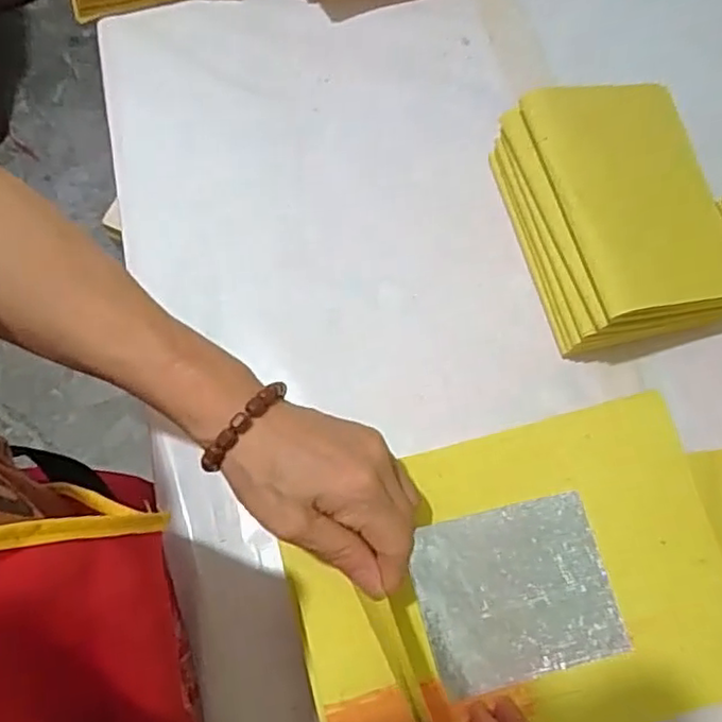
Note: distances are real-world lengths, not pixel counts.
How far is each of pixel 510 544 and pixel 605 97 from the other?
297mm

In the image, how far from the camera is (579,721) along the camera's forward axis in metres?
0.351

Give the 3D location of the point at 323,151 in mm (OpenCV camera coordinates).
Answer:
(-29, -159, 523)

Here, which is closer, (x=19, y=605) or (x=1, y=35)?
(x=19, y=605)

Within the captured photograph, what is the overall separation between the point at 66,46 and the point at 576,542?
5.991ft

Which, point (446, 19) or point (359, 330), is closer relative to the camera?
point (359, 330)

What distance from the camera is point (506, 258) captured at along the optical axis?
500 millimetres

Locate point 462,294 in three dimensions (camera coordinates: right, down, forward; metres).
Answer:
(0.072, -0.047, 0.487)

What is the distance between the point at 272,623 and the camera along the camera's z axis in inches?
16.02

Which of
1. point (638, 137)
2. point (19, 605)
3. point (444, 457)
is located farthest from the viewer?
point (638, 137)

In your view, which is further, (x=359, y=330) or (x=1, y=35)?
(x=1, y=35)

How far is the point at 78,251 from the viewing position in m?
0.315

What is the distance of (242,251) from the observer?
1.627 feet

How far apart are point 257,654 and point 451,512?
0.474 feet

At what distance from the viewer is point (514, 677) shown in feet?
1.175

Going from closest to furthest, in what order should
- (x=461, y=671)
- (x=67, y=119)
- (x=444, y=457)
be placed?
(x=461, y=671) < (x=444, y=457) < (x=67, y=119)

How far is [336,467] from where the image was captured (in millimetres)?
305

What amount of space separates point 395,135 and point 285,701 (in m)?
0.400

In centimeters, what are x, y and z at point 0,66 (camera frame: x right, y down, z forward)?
(-92.0, -75.1, 175.7)

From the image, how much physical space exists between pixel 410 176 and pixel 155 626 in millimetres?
383

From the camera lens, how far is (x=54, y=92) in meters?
1.604

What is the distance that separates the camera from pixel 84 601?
205 mm

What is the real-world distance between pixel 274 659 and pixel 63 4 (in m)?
1.841
